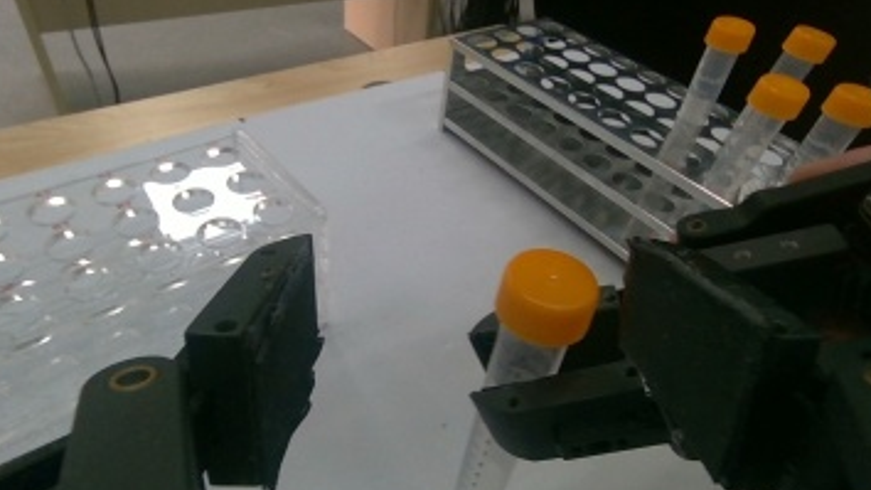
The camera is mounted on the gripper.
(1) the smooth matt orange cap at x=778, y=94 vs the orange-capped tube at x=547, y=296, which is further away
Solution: the smooth matt orange cap
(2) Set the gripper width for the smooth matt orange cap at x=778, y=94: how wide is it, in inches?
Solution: approximately 0.8 in
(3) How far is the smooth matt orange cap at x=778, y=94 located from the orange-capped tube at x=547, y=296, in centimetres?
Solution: approximately 19.1 cm
